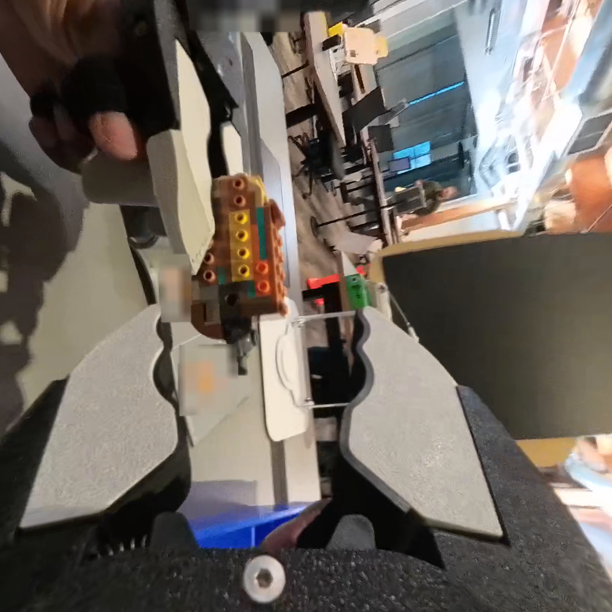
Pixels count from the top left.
Input: depth of pixel (2, 411)
(in meters)
Output: 0.172
Input: How far back from the lens is pixel (429, 435), in meters?
Output: 0.079
Input: Which one is deeper in the image, pixel (365, 0) or pixel (573, 99)?
Output: pixel (573, 99)
Input: What's nearer the camera in this picture, pixel (339, 109) or pixel (310, 467)?
Output: pixel (310, 467)
Input: Give me the depth of pixel (232, 47). (in meters)
Output: 0.206
Input: Tell me how far it is between pixel (339, 109) and pixel (573, 99). (in meters)
Output: 2.475
